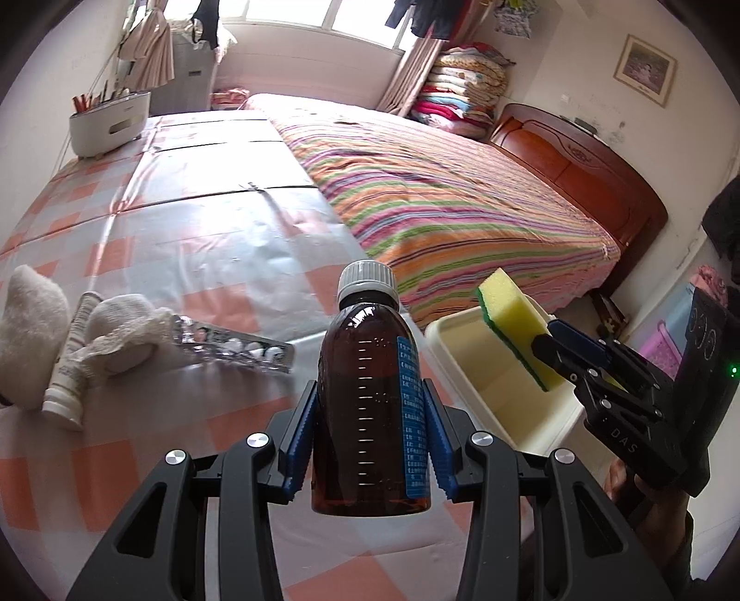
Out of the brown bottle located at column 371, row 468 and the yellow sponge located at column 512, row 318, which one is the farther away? yellow sponge
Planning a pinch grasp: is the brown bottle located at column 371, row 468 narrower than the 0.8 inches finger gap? No.
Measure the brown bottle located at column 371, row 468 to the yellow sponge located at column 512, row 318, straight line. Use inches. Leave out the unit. 5.4
